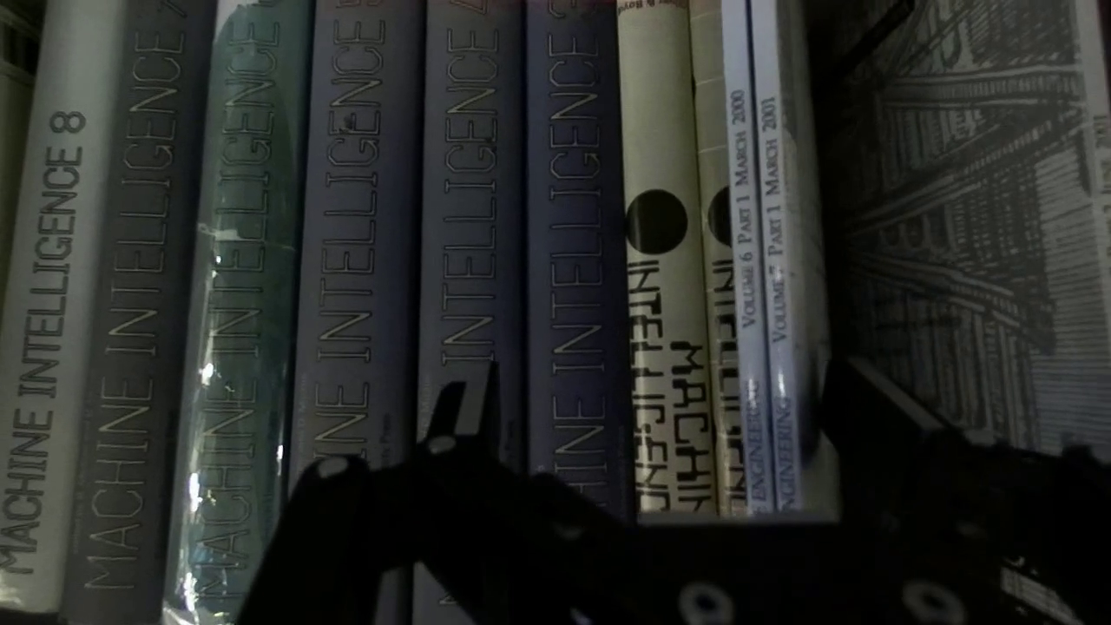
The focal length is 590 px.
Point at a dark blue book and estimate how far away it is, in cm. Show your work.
Position in the image: (580, 384)
Edge pixels: (528, 262), (625, 260)
Size in pixels = sqrt((625 - 528)^2 + (262 - 260)^2) = 97 px
True size ≈ 3.5 cm
Distance = focal length * true size / size in pixels = 590 * 3.5 / 97 = 21.3 cm
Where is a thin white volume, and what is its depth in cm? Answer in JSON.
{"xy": [52, 276], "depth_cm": 22.8}
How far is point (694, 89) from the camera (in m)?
0.220
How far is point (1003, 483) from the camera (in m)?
0.106
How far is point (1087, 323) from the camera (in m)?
0.134
